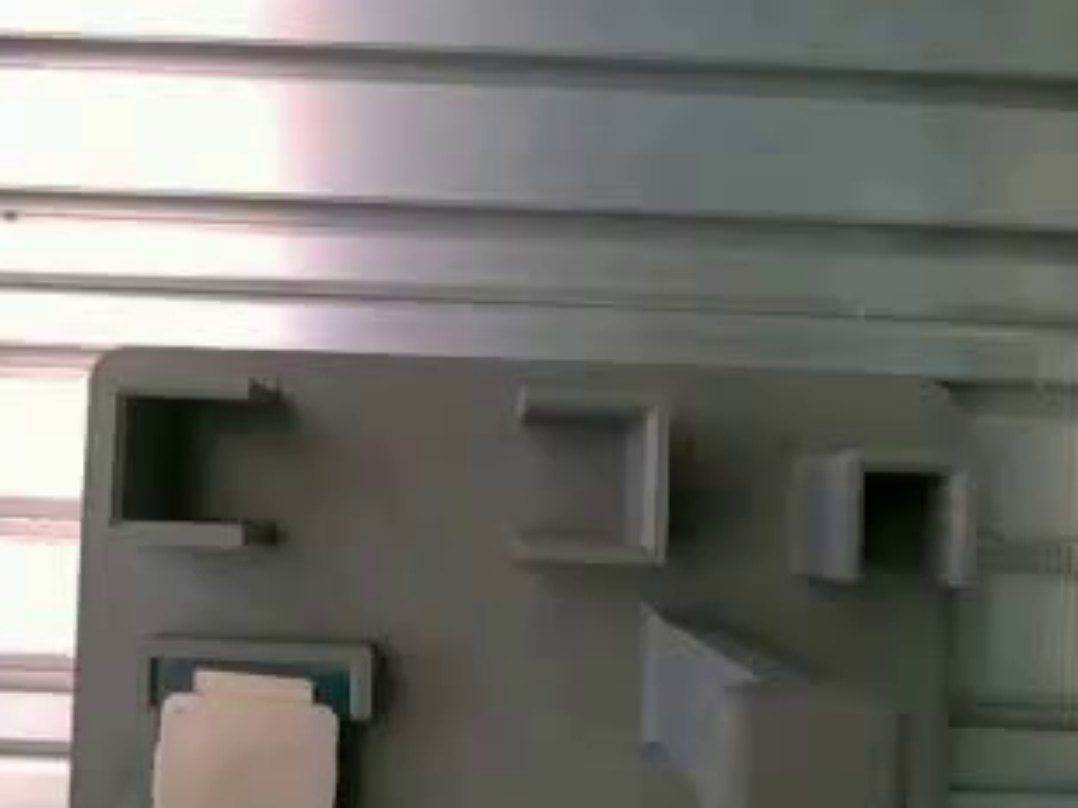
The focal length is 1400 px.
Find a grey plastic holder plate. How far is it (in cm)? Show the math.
Position in the image: (390, 484)
Edges: (75, 746), (942, 772)
Size in pixels = sqrt((942 - 75)^2 + (772 - 746)^2) = 867 px
Actual size ≈ 21.7 cm
Depth = focal length * actual size / size in pixels = 1400 * 21.7 / 867 = 35.0 cm
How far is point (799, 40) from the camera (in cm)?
35.7
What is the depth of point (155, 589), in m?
0.347
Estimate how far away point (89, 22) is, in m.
0.358
